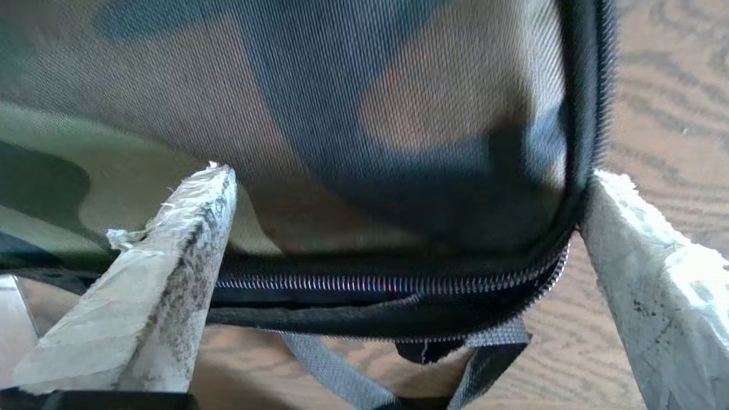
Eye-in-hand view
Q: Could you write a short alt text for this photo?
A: Close-up of a gripper with ragged white fingers at the zipped edge of a camouflage bag.
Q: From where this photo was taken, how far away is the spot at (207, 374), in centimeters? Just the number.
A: 44.5
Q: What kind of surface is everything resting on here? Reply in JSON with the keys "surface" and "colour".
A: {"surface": "wood-grain surface", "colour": "brown"}
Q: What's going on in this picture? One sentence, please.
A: Two gripper fingers wrapped in worn white tape are at the corner of a camouflage-patterned bag with a black zip, which is lying on a wood-grain surface.
